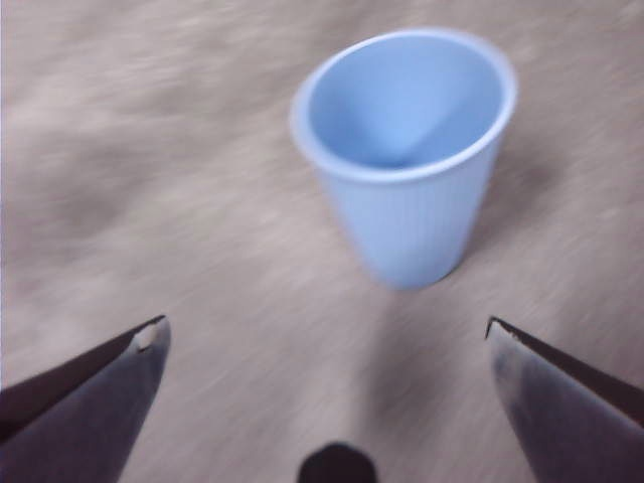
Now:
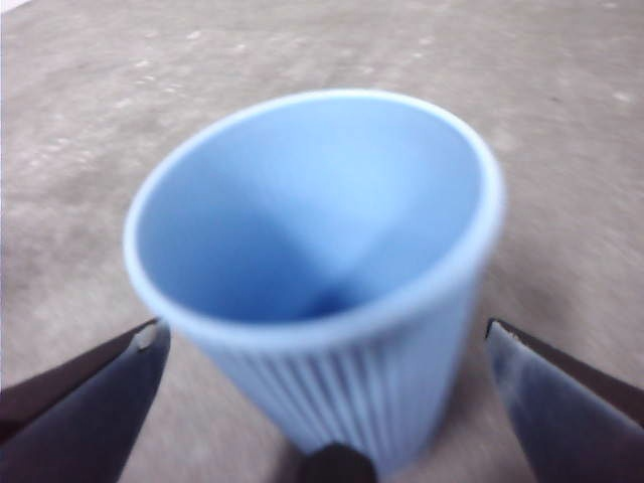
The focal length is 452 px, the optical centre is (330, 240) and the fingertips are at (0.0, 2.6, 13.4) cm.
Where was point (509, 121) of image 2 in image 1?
[530, 34]
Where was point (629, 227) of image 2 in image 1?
[615, 122]
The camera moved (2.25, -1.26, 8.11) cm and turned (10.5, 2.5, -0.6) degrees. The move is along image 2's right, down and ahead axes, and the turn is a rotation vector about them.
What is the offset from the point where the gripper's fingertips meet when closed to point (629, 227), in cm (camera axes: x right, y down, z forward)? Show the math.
Match in image 1: (615, 122)
Lens distortion: small
With the camera's turn undone = (615, 122) rotated by (-10.5, -2.5, 0.6) degrees = (581, 212)
Parallax in x = 581 - 629 = -48 px
Pixels from centre = 581 - 330 = 251 px
Depth = (focal length × move right - pixels from centre × move ahead) / parallax = (452 × 2.25 - 251 × 8.11) / (-48) = (1017 - 2035.61) / (-48) = -1018.61 / (-48) = 21.2 cm
Right of the camera = (x - centre x) × depth / focal length = (629 - 330) × 21.2 / 452 = 14.0 cm
Down from the camera = (y - centre y) × depth / focal length = (227 - 240) × 21.2 / 452 = -0.6 cm
Offset = (right, down, depth) - fingertips = (14.0, -0.6, 21.2) - (0.0, 2.6, 13.4) = (14.0, -3.2, 7.8) cm
Between the fingers? no
